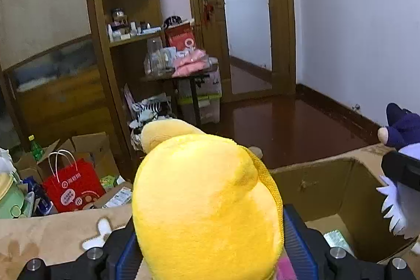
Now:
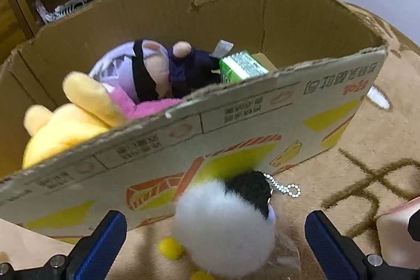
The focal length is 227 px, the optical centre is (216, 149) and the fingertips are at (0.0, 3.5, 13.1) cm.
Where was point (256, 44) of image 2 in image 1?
[335, 209]
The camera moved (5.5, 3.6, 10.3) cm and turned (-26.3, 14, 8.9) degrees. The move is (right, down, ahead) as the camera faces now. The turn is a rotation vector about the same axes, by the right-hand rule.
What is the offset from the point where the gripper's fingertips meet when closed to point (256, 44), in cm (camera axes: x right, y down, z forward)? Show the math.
Same point in image 1: (335, 209)
Lens distortion: too large to triangulate
Depth ≈ 23.1 cm
Right of the camera ≈ 4.5 cm
Down from the camera ≈ -11.6 cm
Offset = (right, down, depth) - fingertips = (4.5, -11.6, 23.1) - (0.0, 3.5, 13.1) = (4.5, -15.1, 10.0) cm
Between the fingers? no
